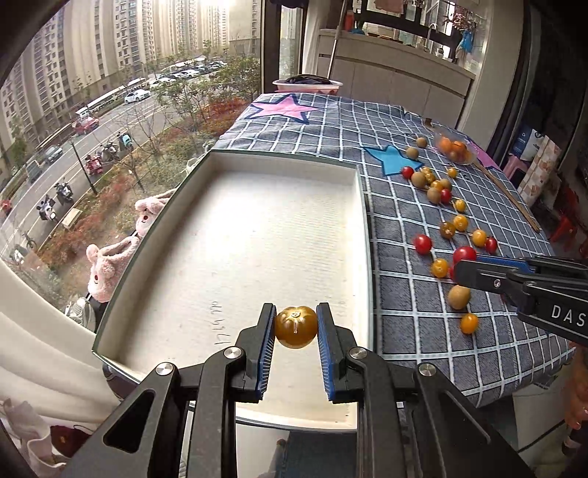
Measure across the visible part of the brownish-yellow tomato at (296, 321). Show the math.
Actual span ≈ 2.2 cm
Edges: (296, 306), (296, 349)
Apparent span = 349 - 306 = 43 px
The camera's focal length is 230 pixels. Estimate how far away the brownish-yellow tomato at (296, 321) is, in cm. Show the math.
Distance from the camera = focal length · actual span / apparent span = 230 · 2.2 / 43 = 11.8 cm
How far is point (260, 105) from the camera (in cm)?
51.7
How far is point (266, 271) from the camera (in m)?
0.208
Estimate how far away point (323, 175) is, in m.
0.295
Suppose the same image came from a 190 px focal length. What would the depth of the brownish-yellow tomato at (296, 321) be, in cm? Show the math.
Distance from the camera = focal length · actual span / apparent span = 190 · 2.2 / 43 = 9.7 cm
